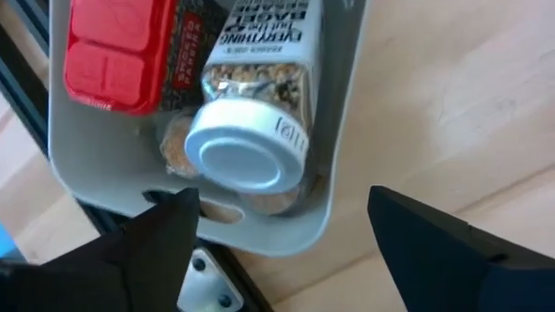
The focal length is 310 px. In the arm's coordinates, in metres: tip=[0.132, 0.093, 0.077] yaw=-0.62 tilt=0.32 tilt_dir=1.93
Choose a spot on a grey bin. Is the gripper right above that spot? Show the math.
Grey bin: at (296, 230)
Going straight down, the gripper lands at: (288, 193)
Gap right in the picture ≈ 0.001 m
Gap up in the picture ≈ -0.025 m
Picture right, in the arm's axes = (cos(yaw), sin(yaw)) = (cos(-0.62), sin(-0.62)) = (0.814, -0.581)
Picture up, in the arm's axes = (-sin(yaw), cos(yaw)) = (0.581, 0.814)
Move = gap right · picture right + gap up · picture up = 0.001 · (0.814, -0.581) + (-0.025) · (0.581, 0.814) = (-0.014, -0.021) m
Target = tip + move = (0.132, 0.093) + (-0.014, -0.021) = (0.118, 0.072) m
Length of the move = √((-0.014)² + (-0.021)²) = 0.025 m
Lined up (within 0.02 m)? 0.025 ≥ 0.02, so no
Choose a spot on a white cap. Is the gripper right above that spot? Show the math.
White cap: at (242, 150)
Going straight down, the gripper lands at: (288, 193)
Gap right in the picture ≈ -0.014 m
Gap up in the picture ≈ 0.017 m
Picture right, in the arm's axes = (cos(yaw), sin(yaw)) = (cos(-0.62), sin(-0.62)) = (0.814, -0.581)
Picture up, in the arm's axes = (-sin(yaw), cos(yaw)) = (0.581, 0.814)
Move = gap right · picture right + gap up · picture up = -0.014 · (0.814, -0.581) + 0.017 · (0.581, 0.814) = (-0.002, 0.022) m
Target = tip + move = (0.132, 0.093) + (-0.002, 0.022) = (0.130, 0.115) m
Length of the move = √((-0.002)² + 0.022²) = 0.022 m
Lined up (within 0.02 m)? 0.022 ≥ 0.02, so no
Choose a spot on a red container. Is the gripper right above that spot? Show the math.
Red container: at (115, 35)
Going straight down, the gripper lands at: (288, 193)
Gap right in the picture ≈ -0.075 m
Gap up in the picture ≈ 0.062 m
Picture right, in the arm's axes = (cos(yaw), sin(yaw)) = (cos(-0.62), sin(-0.62)) = (0.814, -0.581)
Picture up, in the arm's axes = (-sin(yaw), cos(yaw)) = (0.581, 0.814)
Move = gap right · picture right + gap up · picture up = -0.075 · (0.814, -0.581) + 0.062 · (0.581, 0.814) = (-0.025, 0.094) m
Target = tip + move = (0.132, 0.093) + (-0.025, 0.094) = (0.107, 0.187) m
Length of the move = √((-0.025)² + 0.094²) = 0.097 m
Lined up (within 0.02 m)? 0.097 ≥ 0.02, so no
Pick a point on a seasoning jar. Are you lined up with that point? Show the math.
Seasoning jar: at (259, 58)
Going straight down, the gripper lands at: (288, 193)
Gap right in the picture ≈ -0.011 m
Gap up in the picture ≈ 0.050 m
Picture right, in the arm's axes = (cos(yaw), sin(yaw)) = (cos(-0.62), sin(-0.62)) = (0.814, -0.581)
Picture up, in the arm's axes = (-sin(yaw), cos(yaw)) = (0.581, 0.814)
Move = gap right · picture right + gap up · picture up = -0.011 · (0.814, -0.581) + 0.050 · (0.581, 0.814) = (0.020, 0.047) m
Target = tip + move = (0.132, 0.093) + (0.020, 0.047) = (0.152, 0.140) m
Length of the move = √(0.020² + 0.047²) = 0.051 m
Lined up (within 0.02 m)? 0.051 ≥ 0.02, so no
